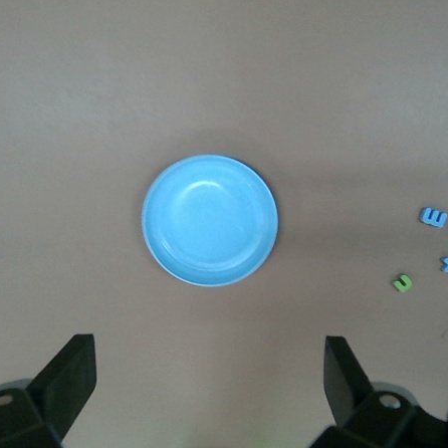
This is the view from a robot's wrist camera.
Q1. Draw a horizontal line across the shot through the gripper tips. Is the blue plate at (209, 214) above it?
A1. Yes.

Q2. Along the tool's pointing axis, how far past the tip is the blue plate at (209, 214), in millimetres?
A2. About 436 mm.

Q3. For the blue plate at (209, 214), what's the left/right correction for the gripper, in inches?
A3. Best guess: 1.1 in left.

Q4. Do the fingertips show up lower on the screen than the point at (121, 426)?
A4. No.

